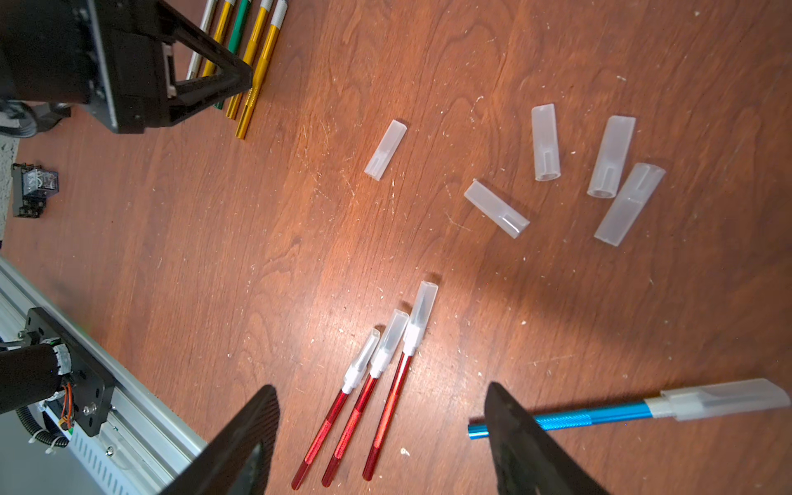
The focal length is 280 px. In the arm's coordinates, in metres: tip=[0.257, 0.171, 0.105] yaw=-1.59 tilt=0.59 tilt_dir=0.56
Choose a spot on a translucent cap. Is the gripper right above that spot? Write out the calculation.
Translucent cap: pixel (427, 291)
Going straight down, the gripper lands at: (435, 326)
Gap right in the picture ≈ -0.004 m
Gap up in the picture ≈ 0.023 m
Picture right, in the arm's axes = (cos(yaw), sin(yaw)) = (cos(-1.59), sin(-1.59)) = (-0.019, -1.000)
Picture up, in the arm's axes = (-sin(yaw), cos(yaw)) = (1.000, -0.019)
Move = gap right × picture right + gap up × picture up = -0.004 × (-0.019, -1.000) + 0.023 × (1.000, -0.019) = (0.023, 0.004) m
Goal = tip + move = (0.257, 0.171) + (0.023, 0.004) = (0.280, 0.175) m
Length of the move = √(0.023² + 0.004²) = 0.023 m
Lined up (within 0.02 m)? 0.023 ≥ 0.02, so no
